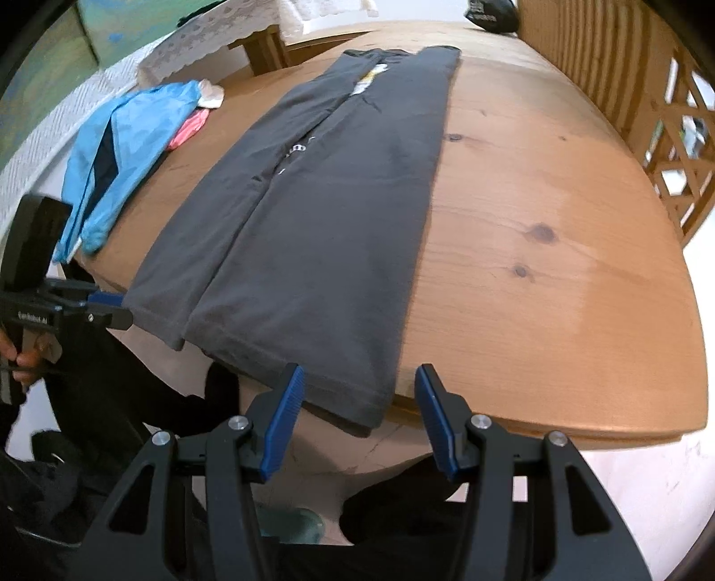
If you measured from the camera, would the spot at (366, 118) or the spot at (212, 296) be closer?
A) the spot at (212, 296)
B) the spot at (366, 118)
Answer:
A
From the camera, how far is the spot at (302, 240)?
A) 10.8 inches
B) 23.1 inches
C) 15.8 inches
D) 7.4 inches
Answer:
D
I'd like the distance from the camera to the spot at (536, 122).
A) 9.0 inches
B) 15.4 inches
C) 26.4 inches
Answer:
A
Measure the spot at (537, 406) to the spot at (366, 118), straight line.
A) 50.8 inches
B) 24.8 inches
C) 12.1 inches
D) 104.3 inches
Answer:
C
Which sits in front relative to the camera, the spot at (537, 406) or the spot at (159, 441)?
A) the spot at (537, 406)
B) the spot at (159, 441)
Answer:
B
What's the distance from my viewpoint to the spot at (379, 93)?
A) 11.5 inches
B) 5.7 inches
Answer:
A
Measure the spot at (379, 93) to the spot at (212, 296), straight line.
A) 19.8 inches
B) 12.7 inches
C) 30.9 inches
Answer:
B
